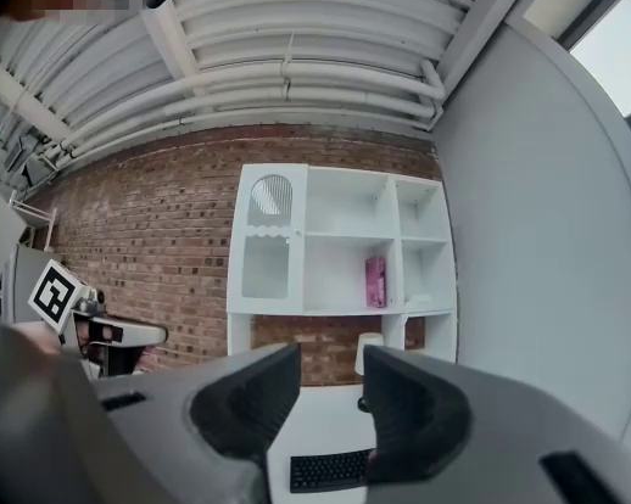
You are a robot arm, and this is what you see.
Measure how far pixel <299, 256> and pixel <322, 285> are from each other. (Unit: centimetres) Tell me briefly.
Around 29.7 centimetres.
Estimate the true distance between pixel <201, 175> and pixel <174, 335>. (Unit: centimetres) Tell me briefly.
About 103.0 centimetres apart.
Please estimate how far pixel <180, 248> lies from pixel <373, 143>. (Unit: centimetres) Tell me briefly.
Estimated: 147.8 centimetres.
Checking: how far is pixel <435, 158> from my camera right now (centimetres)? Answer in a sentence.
I'd estimate 119.2 centimetres.
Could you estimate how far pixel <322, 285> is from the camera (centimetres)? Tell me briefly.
Depth: 94.0 centimetres.
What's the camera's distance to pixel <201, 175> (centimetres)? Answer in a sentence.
It's roughly 112.5 centimetres from the lens.
